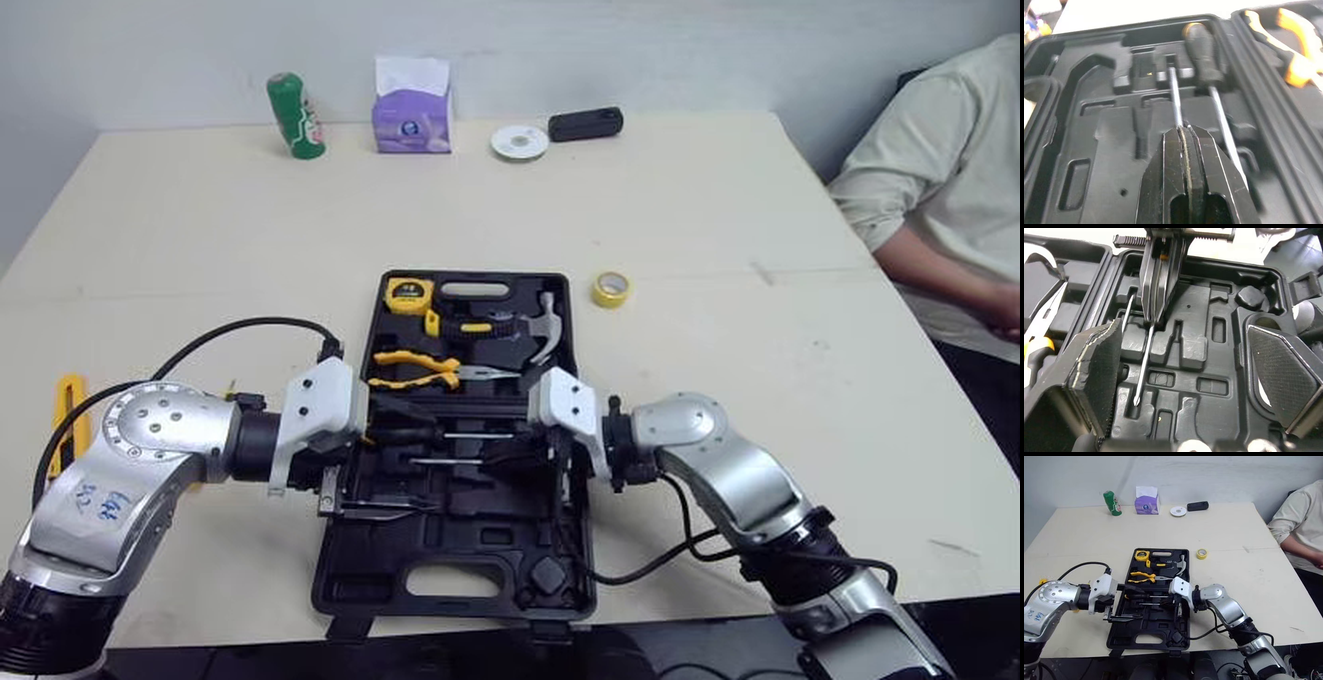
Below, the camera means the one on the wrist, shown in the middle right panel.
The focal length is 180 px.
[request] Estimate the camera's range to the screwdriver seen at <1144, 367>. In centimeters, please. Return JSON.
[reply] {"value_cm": 15.8}
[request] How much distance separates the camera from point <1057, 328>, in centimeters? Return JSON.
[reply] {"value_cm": 16.8}
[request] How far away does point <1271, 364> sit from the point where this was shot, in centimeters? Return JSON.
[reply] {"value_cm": 8.1}
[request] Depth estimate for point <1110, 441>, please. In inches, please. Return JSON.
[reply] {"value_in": 1.8}
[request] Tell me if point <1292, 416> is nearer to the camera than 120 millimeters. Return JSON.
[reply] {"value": true}
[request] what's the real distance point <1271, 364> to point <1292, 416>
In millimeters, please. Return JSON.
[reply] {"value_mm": 22}
